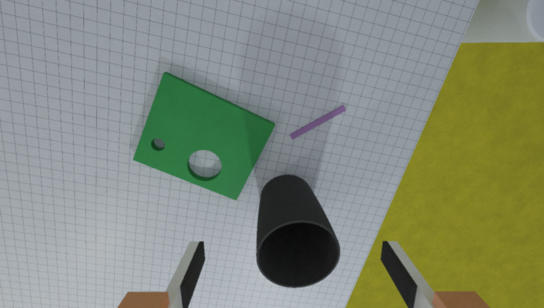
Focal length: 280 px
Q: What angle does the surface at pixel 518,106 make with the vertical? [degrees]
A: 90
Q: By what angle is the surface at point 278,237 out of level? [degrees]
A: 86
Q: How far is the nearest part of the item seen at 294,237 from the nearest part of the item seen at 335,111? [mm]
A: 57
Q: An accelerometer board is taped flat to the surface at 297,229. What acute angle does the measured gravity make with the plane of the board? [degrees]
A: 5
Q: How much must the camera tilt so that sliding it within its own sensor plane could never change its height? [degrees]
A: 22
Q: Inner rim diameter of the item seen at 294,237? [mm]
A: 93
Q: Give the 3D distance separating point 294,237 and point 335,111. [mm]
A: 195
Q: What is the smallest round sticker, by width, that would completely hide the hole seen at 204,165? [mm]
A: 49
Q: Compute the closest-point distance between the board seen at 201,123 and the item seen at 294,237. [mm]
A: 30
